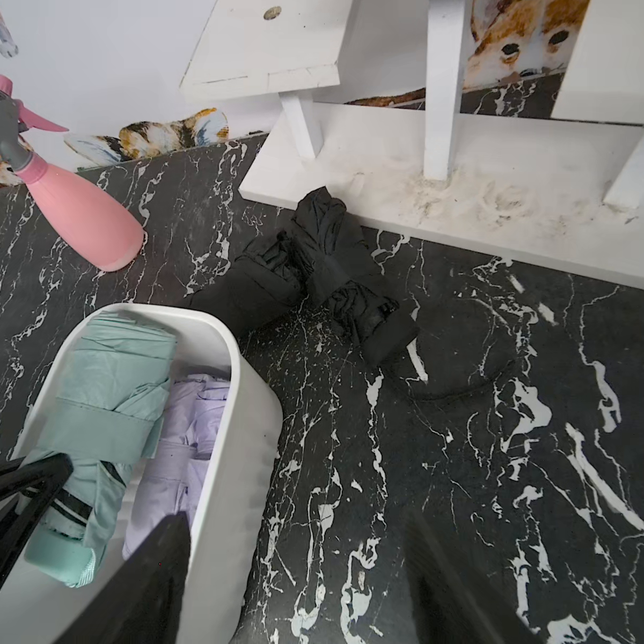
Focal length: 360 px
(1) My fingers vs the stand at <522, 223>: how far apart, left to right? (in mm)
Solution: right: 210
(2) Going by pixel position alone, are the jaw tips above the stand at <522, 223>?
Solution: no
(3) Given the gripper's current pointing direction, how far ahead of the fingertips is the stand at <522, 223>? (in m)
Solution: 0.285
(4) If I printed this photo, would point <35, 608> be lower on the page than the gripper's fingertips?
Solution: yes
